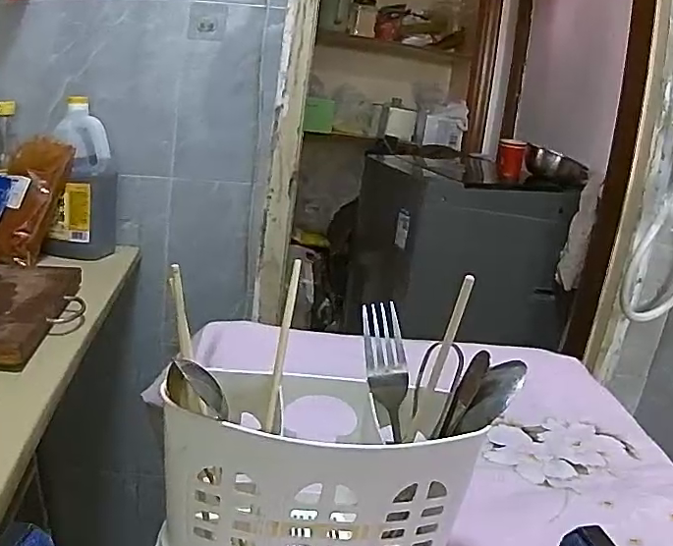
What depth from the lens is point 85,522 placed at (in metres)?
1.114

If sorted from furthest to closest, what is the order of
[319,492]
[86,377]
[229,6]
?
[86,377] → [229,6] → [319,492]

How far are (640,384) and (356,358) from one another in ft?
2.814

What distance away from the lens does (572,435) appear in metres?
0.586

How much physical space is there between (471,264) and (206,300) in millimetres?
717

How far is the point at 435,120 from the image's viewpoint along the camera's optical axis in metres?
2.197

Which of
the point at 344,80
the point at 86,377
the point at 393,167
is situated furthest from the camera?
the point at 344,80

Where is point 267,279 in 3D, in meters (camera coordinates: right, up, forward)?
(-0.119, -0.011, 1.050)

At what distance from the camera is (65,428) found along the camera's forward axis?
1.045 m

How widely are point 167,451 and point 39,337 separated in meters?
0.350

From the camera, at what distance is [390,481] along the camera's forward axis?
0.307 metres

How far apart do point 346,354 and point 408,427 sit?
0.309m

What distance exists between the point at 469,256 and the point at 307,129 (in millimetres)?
890

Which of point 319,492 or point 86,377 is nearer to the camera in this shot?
point 319,492

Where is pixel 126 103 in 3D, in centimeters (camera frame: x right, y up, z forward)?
(-33.2, 28.1, 91.2)

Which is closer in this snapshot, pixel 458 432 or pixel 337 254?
pixel 458 432

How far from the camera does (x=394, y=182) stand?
62.65 inches

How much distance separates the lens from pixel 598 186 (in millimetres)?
1450

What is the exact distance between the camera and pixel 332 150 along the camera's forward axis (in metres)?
2.256

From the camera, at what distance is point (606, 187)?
121.3cm

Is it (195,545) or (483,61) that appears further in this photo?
(483,61)

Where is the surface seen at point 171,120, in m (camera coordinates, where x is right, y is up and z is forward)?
(-0.261, 0.252, 0.934)

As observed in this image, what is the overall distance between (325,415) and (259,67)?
71.6 cm
